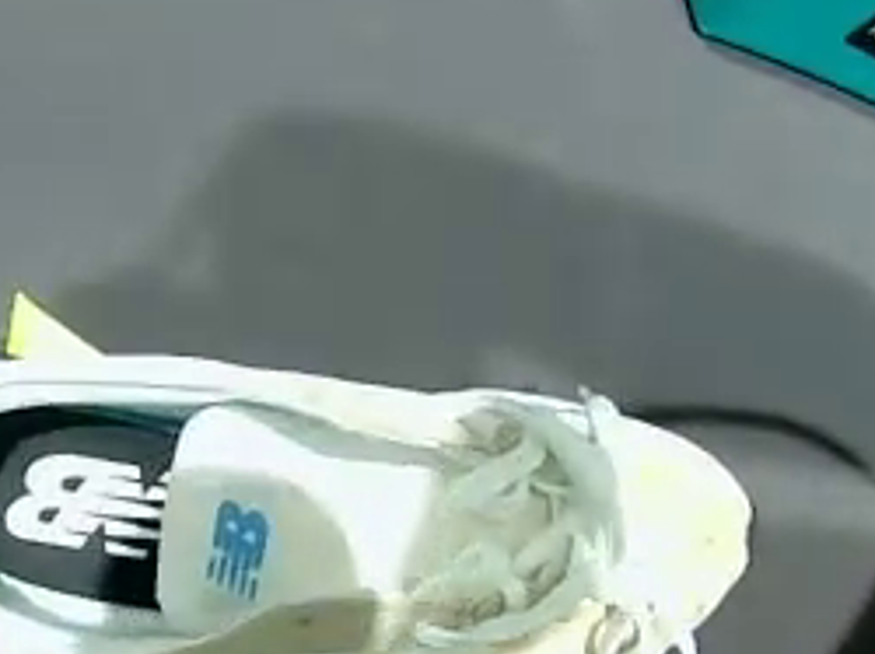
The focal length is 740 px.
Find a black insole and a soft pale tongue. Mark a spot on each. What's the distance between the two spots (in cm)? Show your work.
Black insole: at (57, 484), depth ≈ 20.8 cm
Soft pale tongue: at (288, 505), depth ≈ 19.7 cm
Offset in the image plane ≈ 7.0 cm
Depth offset = 20.8 - 19.7 = 1.1 cm
Total distance = √(offset in the image plane² + depth offset²) = √(7.0² + 1.1²) = 7.1 cm
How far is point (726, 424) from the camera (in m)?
0.302
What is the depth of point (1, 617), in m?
0.168
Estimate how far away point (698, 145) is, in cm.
31.9
